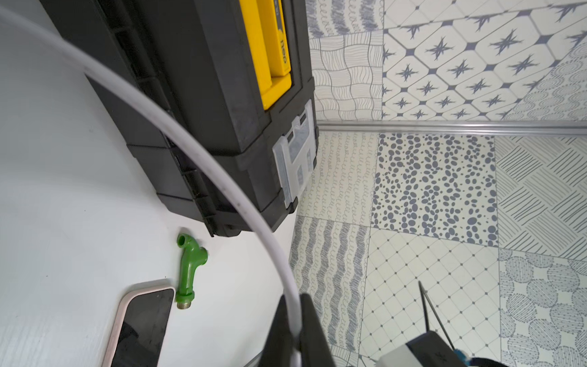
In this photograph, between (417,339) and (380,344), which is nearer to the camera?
(417,339)

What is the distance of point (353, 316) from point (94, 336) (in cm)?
64.7

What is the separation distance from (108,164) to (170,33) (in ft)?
0.551

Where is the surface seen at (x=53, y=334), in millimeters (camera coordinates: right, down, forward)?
(-230, 135, 224)

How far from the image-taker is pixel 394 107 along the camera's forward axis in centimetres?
71.1

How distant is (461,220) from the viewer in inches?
26.27

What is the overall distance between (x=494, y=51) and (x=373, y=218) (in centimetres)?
49.2

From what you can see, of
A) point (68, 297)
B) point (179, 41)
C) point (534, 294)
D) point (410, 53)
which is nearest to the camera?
point (179, 41)

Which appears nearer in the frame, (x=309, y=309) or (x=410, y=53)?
(x=309, y=309)

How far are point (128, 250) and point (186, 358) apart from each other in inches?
8.69

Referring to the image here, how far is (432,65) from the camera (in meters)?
0.524

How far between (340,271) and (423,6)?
0.674 m

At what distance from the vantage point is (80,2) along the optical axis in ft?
0.530

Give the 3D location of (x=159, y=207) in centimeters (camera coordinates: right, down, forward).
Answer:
(-18.2, 3.0, 31.3)

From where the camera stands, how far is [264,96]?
0.202 m

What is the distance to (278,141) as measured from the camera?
0.769ft

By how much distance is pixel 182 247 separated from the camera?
1.128 ft

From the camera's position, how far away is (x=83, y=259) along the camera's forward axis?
0.240 metres

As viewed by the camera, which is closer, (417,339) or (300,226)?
(417,339)

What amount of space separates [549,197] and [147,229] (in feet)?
3.079

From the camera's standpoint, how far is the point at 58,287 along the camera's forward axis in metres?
0.224

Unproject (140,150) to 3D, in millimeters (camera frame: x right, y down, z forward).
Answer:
(-172, -35, 257)

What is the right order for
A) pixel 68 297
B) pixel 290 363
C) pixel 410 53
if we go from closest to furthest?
1. pixel 290 363
2. pixel 68 297
3. pixel 410 53
